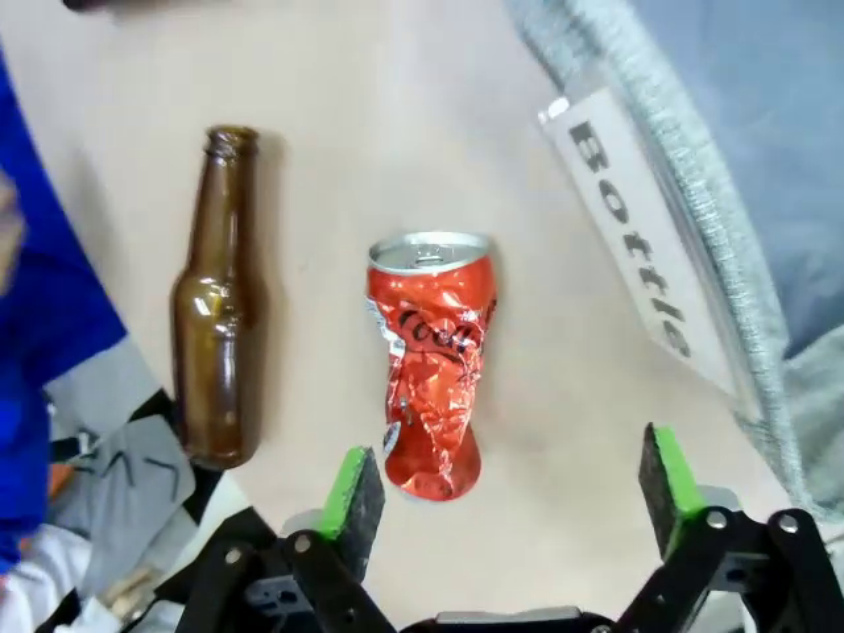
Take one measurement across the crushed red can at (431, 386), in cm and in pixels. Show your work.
Physical span ≈ 12.3 cm
Edge pixels: (431, 232), (431, 499)
Apparent span = 499 - 232 = 267 px
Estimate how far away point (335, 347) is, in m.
0.258
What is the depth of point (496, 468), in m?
0.259
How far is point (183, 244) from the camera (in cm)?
26.2
